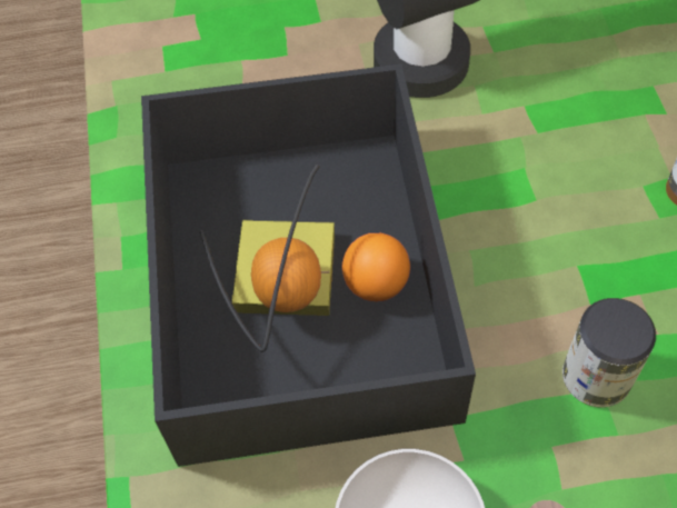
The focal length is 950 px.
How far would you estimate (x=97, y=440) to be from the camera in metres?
1.648

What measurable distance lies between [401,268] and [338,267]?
0.326 feet

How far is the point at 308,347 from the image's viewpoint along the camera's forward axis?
3.389 feet

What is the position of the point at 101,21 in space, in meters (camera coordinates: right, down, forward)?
(-0.327, -0.321, 1.319)

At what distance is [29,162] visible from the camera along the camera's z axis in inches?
78.21

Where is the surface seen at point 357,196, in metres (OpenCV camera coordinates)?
(0.023, -0.070, 1.141)

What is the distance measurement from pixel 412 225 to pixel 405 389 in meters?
0.281

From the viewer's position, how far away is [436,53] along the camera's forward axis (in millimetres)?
1195

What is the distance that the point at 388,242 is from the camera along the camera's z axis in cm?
101.8

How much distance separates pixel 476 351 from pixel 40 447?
93.7cm

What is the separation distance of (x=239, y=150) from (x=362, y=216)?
179mm

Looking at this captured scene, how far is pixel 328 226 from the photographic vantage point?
1.090m

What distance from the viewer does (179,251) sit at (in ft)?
3.629

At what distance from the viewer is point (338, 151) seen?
1179mm

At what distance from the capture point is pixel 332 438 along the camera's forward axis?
0.964 meters

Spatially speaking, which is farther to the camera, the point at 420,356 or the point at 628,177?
the point at 628,177

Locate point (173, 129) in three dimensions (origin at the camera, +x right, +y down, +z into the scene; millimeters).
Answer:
(-194, -147, 1124)

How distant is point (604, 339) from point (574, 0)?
0.601m

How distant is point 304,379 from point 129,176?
0.356 metres
